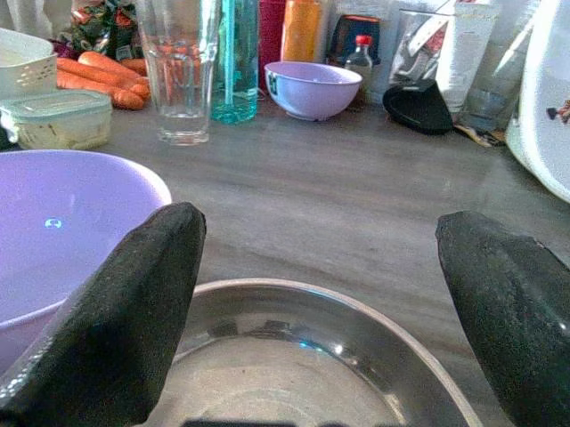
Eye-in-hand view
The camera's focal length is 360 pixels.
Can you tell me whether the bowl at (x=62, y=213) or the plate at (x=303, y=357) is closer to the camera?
plate
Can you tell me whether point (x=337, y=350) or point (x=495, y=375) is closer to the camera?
point (x=495, y=375)
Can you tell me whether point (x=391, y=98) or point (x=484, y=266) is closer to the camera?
point (x=484, y=266)
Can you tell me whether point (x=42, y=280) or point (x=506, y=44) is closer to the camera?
point (x=42, y=280)
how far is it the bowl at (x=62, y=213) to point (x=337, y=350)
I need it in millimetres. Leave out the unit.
178
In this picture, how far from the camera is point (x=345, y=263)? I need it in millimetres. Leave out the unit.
255
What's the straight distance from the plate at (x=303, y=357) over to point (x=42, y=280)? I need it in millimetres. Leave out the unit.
152
